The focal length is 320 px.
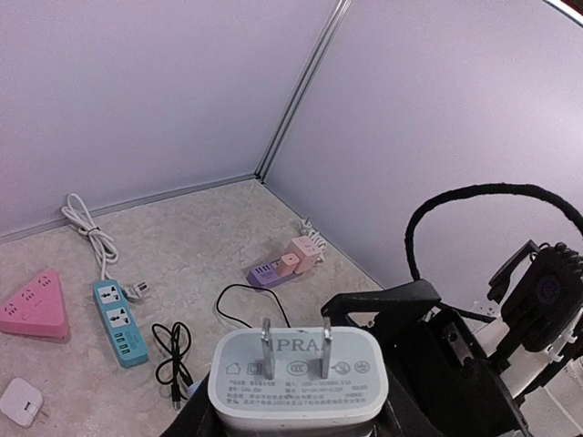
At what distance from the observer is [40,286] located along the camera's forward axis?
0.417 meters

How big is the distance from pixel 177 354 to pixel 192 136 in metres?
0.531

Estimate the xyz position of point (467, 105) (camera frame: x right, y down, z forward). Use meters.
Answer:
(0.454, -0.296, 0.716)

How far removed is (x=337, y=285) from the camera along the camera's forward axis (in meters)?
0.823

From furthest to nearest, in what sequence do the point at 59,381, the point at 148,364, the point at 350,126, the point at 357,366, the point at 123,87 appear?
the point at 350,126
the point at 123,87
the point at 148,364
the point at 59,381
the point at 357,366

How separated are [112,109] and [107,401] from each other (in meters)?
0.525

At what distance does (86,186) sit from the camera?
60.1 cm

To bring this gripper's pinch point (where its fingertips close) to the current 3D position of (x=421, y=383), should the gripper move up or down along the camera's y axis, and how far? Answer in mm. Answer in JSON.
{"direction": "down", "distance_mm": 51}

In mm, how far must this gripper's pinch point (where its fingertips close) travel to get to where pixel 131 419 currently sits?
438

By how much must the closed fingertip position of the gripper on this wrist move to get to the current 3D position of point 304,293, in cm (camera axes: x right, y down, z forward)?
(2.7, 12.5, 65.3)

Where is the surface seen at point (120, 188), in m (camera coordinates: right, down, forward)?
(-0.407, -0.072, 0.688)

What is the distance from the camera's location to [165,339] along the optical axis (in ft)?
1.655

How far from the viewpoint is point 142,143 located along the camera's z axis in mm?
661

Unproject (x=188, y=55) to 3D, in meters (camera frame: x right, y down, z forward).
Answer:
(-0.221, -0.348, 0.597)

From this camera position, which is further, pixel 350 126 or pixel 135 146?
pixel 350 126

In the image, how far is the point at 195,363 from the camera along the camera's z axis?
0.496 meters

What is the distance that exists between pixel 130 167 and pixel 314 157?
0.570 meters

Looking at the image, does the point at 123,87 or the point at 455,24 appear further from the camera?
the point at 455,24

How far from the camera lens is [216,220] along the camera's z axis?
0.816m

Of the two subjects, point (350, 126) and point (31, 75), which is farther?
point (350, 126)

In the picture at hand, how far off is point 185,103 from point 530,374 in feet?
2.483

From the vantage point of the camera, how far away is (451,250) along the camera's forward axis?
32.80 inches

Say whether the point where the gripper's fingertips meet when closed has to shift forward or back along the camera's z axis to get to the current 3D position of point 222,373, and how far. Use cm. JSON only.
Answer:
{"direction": "back", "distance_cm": 2.3}

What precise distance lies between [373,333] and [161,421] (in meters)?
0.394

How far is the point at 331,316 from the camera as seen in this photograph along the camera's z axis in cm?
16.1

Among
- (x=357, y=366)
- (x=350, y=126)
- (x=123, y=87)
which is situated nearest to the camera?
(x=357, y=366)

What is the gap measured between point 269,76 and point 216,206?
392mm
